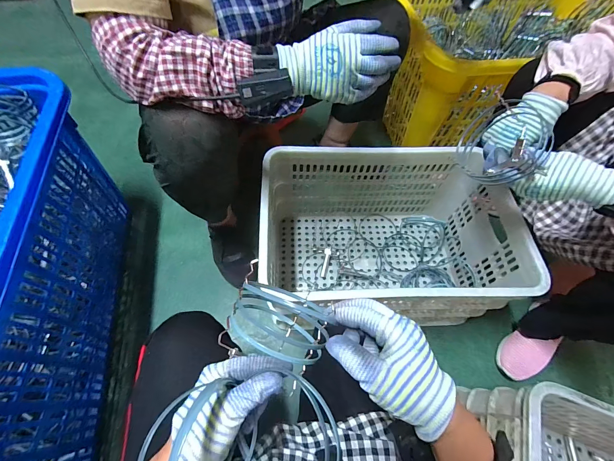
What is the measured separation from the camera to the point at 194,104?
0.393m

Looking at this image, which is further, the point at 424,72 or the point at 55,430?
the point at 424,72

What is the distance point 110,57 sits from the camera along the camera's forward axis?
36.5cm

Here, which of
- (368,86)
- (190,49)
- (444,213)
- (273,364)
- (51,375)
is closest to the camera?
(273,364)

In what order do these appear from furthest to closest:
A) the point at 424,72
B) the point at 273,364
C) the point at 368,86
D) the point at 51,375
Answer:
the point at 424,72 → the point at 51,375 → the point at 368,86 → the point at 273,364

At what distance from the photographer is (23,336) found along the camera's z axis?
0.437m

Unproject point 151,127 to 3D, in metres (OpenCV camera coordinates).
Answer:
(-0.219, -0.144, 0.405)

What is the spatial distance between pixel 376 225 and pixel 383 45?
0.562 m

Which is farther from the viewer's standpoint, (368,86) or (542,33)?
(542,33)

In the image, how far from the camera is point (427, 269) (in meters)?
0.798

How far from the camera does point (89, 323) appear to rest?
0.597m

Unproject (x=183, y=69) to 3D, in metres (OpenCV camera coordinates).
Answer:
(-0.157, -0.204, 0.368)

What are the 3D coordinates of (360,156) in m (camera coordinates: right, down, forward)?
(0.124, -0.174, 0.675)

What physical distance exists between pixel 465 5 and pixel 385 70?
0.935 ft

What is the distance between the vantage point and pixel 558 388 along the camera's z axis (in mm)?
434

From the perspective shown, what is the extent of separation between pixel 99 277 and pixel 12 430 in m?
0.327

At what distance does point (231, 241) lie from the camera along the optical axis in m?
0.767

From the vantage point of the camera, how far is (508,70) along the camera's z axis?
0.643m

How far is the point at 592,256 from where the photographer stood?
0.504 metres

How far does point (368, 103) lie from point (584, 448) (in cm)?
91.4

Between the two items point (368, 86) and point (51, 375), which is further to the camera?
point (51, 375)

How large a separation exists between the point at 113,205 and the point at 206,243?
0.835 ft

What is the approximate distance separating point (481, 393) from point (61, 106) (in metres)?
0.974
